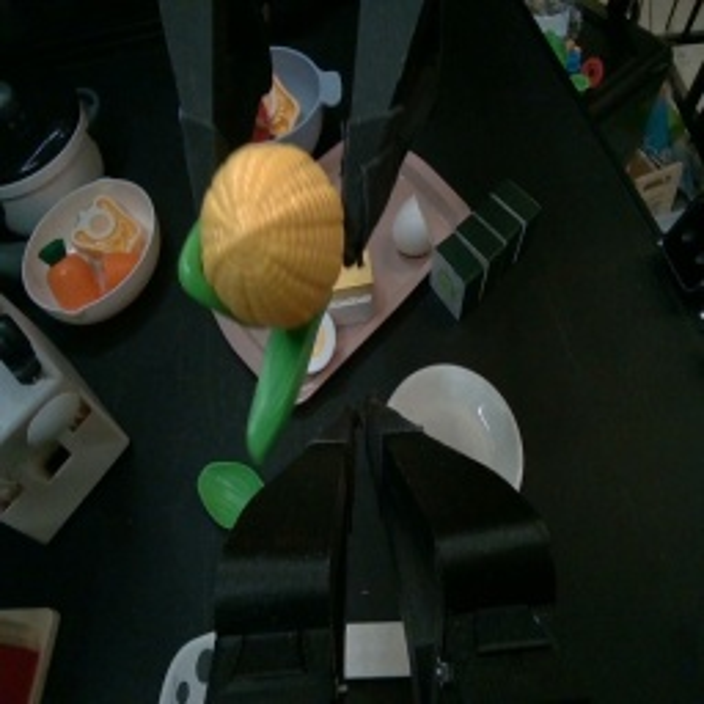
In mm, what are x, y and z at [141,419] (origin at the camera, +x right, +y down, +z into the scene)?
(-174, 40, 354)

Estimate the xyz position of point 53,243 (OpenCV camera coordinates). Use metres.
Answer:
(-0.276, -0.077, 0.394)

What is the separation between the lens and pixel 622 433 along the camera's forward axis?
0.328m

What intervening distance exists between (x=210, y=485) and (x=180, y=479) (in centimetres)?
3.5

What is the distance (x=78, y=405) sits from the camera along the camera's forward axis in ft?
0.861

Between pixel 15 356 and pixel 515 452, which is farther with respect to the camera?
pixel 515 452

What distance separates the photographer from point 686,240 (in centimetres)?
37.2

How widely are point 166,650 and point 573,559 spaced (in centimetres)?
27.9

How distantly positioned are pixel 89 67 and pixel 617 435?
68.9cm

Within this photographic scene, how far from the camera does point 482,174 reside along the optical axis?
448 mm

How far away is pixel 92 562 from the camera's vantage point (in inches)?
12.18

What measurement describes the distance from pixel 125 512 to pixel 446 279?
290 millimetres

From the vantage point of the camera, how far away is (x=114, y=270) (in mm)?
397

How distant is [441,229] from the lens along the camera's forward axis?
1.382 ft

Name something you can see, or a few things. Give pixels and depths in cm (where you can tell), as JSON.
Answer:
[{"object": "pink board", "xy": [378, 309], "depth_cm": 38.3}, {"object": "husk", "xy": [270, 408]}, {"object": "corn", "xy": [270, 232]}, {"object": "egg", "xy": [416, 226], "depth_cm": 38.3}, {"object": "white plate", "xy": [457, 419], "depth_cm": 33.6}]

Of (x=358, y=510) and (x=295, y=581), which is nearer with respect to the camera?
(x=295, y=581)

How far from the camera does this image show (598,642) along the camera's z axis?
27.4 centimetres

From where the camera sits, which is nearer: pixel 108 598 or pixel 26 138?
pixel 108 598
